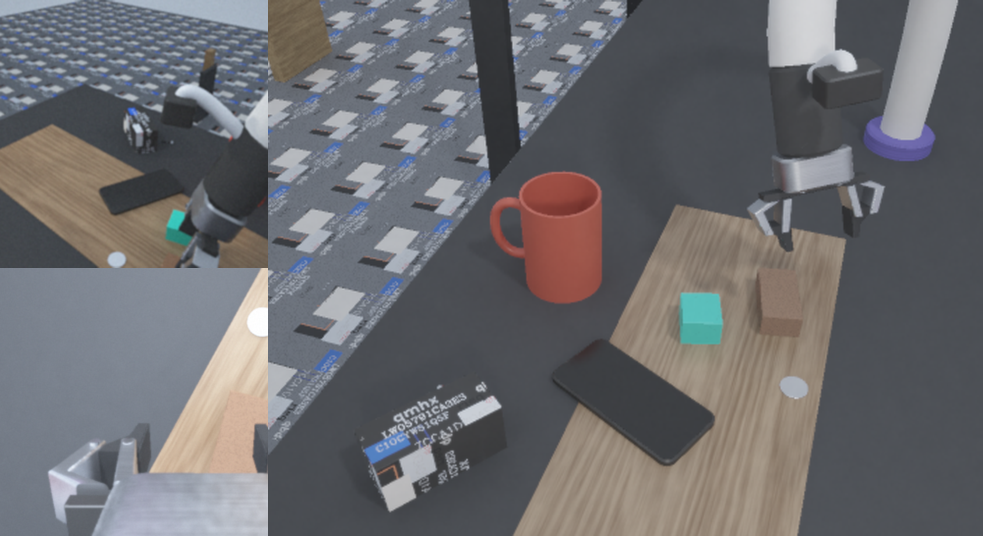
1. depth from camera for the box seen at 241,432
Answer in a sentence.
I'd say 209 millimetres.
2. How much greater is the camera distance to the surface at 79,291 than to the coin seen at 262,322? Tell me briefly.
Around 67 millimetres, I think.
3. Any idea how far the box seen at 241,432 is from the coin seen at 262,322? Answer in a sentence.
The distance is about 98 millimetres.
4. What's the camera depth reading for the surface at 2,300? Tell me briefly.
Depth: 319 millimetres.
5. how far is the surface at 79,291 from the surface at 25,408 in real life
Tell me briefly.
Just about 127 millimetres.
6. Please report the distance between the lens and the surface at 25,408. Tell me briefly.
Somewhere near 310 millimetres.
7. Please report the distance between the lens and the surface at 45,507. Answer in a sentence.
The depth is 303 millimetres.
